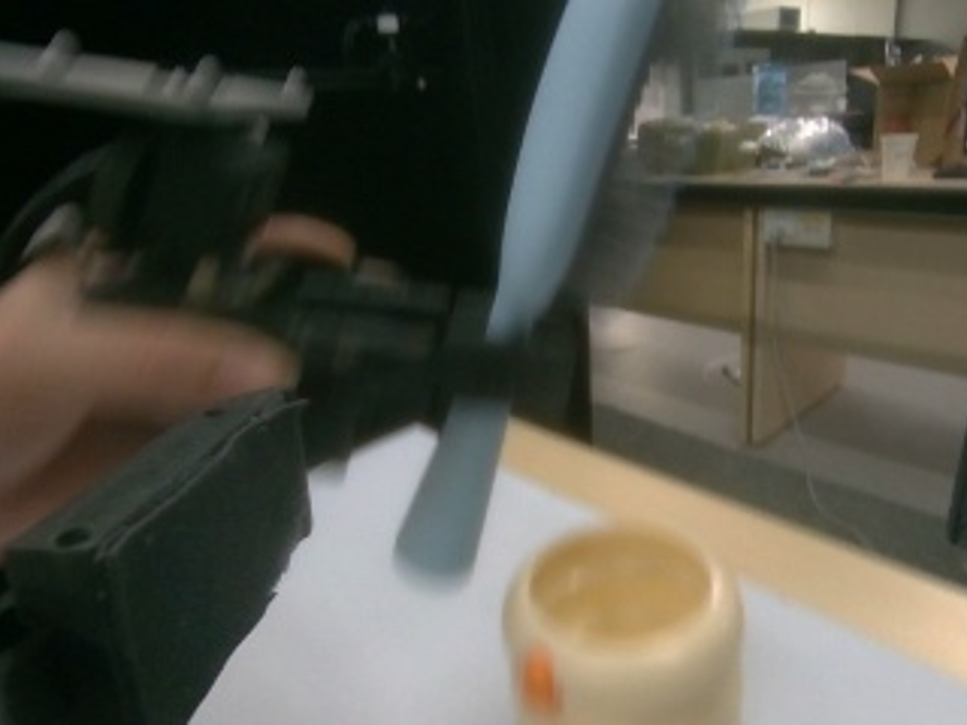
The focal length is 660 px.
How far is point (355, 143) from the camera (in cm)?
143.2
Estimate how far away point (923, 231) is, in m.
1.45
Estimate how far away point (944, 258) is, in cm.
143.2
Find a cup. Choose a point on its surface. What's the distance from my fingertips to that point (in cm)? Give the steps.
Where the fingertips would meet: pixel (616, 400), depth: about 11.2 cm
Cup: pixel (624, 611), depth: about 27.8 cm
Ahead = object depth - fingertip depth = 27.8 - 11.2 = 16.6 cm
Right of the fingertips: about 1.7 cm
Down from the fingertips: about 9.9 cm
Distance = sqrt(ahead^2 + right^2 + down^2) = sqrt(16.6^2 + 1.7^2 + 9.9^2) = 19.4 cm
